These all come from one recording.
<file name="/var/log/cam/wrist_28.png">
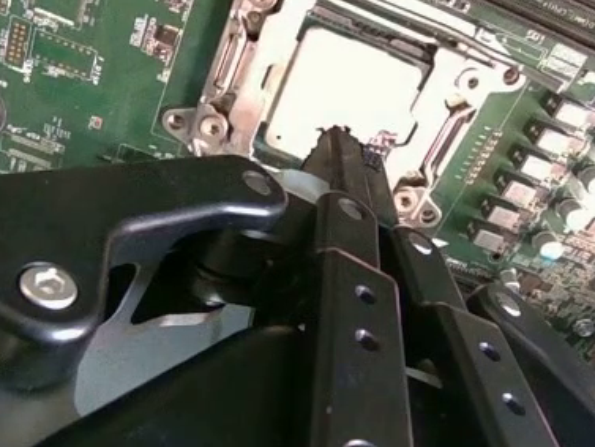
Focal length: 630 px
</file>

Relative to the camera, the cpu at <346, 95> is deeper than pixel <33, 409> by 12.5 centimetres.
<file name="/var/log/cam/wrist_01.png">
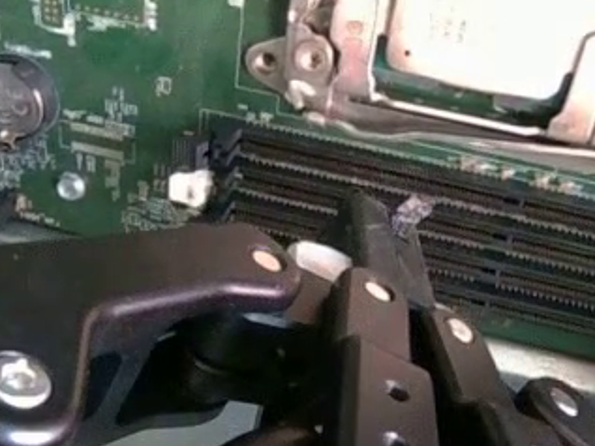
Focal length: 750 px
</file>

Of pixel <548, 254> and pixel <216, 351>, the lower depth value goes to pixel <216, 351>.
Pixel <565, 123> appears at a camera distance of 16.4 centimetres.
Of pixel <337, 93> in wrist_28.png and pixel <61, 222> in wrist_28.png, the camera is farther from pixel <337, 93> in wrist_28.png.
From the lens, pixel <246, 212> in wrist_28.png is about 10.5 centimetres away.
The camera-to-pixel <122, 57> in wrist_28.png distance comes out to 19.8 centimetres.
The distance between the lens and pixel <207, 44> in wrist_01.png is 18.3 centimetres.
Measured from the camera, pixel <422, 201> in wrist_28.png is 21.7 centimetres away.
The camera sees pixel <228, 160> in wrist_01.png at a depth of 18.5 centimetres.
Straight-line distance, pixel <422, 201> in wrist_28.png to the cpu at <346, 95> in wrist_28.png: 4.8 centimetres.
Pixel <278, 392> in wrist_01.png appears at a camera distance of 11.1 centimetres.
